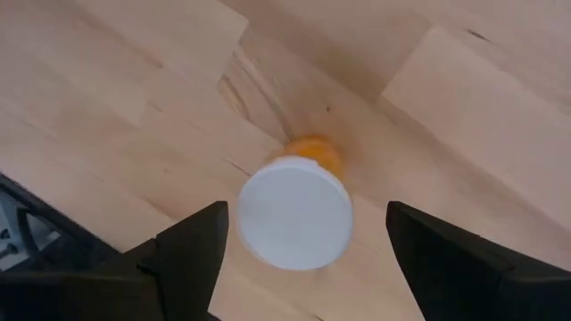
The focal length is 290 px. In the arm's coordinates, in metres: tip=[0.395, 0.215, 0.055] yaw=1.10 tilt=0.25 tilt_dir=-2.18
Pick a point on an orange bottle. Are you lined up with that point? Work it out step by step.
Orange bottle: pixel (294, 212)
Where the gripper would land: (311, 212)
Error right in the image ~ -0.006 m
Error up in the image ~ 0.000 m
Image right, in the arm's axes = (cos(yaw), sin(yaw)) = (cos(1.10), sin(1.10)) = (0.454, 0.891)
Image up, in the arm's axes = (-sin(yaw), cos(yaw)) = (-0.891, 0.454)
Move = error right * image right + error up * image up = -0.006 * (0.454, 0.891) + 0.000 * (-0.891, 0.454) = (-0.003, -0.005) m
Goal = tip + move = (0.395, 0.215) + (-0.003, -0.005) = (0.392, 0.210) m
Distance to move = sqrt((-0.003)**2 + (-0.005)**2) = 0.006 m
Lined up (within 0.02 m)? 0.006 < 0.02, so yes
